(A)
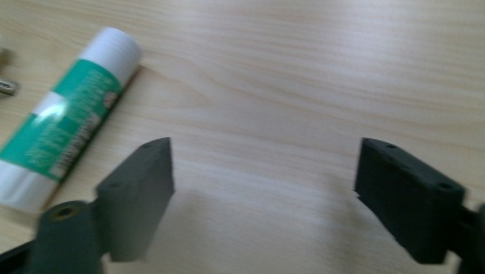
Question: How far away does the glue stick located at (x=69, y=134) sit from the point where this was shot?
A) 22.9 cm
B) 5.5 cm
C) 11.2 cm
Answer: C

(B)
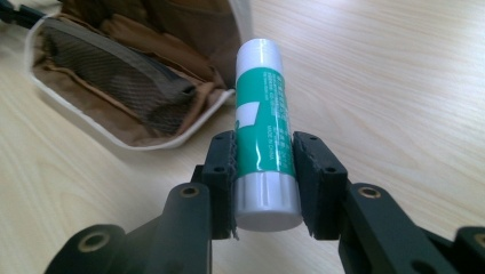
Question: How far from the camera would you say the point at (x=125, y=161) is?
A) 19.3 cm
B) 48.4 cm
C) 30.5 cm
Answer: A

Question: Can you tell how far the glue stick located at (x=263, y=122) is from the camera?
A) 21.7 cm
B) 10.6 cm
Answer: B

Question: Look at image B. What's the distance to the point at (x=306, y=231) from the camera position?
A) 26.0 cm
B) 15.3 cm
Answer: B

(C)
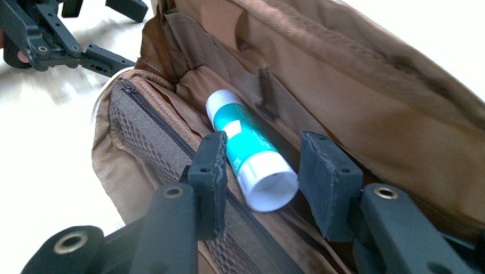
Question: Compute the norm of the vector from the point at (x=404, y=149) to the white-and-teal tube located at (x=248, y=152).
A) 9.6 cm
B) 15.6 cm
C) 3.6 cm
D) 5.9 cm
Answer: D

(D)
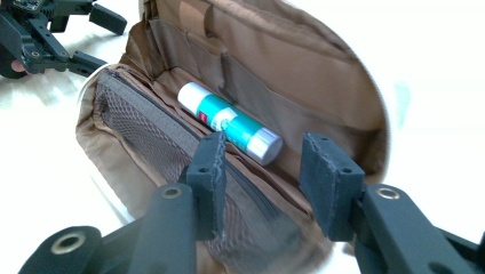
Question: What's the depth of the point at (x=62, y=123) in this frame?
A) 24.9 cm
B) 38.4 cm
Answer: A

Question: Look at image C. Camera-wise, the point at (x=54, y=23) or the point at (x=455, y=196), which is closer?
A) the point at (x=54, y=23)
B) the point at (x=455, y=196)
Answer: B

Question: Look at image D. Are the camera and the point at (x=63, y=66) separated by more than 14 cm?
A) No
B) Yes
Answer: B

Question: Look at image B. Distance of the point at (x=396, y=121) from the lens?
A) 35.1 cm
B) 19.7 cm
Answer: B

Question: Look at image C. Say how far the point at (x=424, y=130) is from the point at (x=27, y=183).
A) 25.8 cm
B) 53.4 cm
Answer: A

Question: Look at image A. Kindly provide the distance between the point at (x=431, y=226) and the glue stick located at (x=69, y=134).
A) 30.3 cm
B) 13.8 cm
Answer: B

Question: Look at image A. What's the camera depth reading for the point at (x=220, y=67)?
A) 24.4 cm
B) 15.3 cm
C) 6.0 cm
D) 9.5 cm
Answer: B

